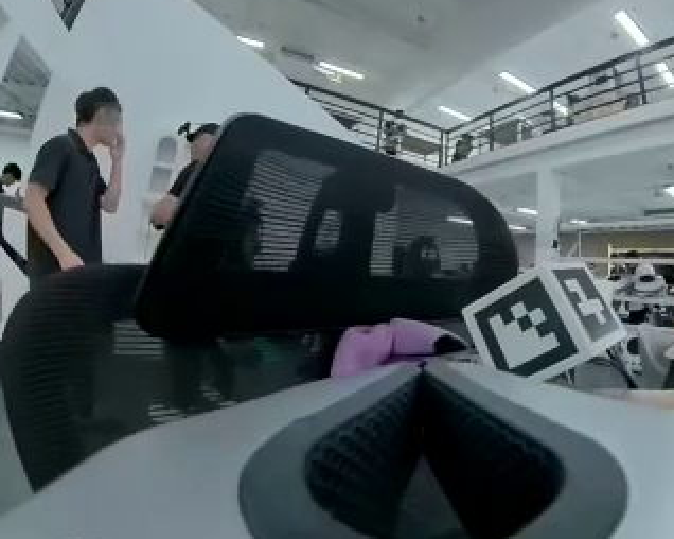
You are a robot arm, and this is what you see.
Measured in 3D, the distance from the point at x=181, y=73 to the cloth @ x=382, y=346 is 3.39 m.
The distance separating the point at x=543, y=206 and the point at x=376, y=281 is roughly 4.08 m.
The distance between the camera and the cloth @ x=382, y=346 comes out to 0.27 m.
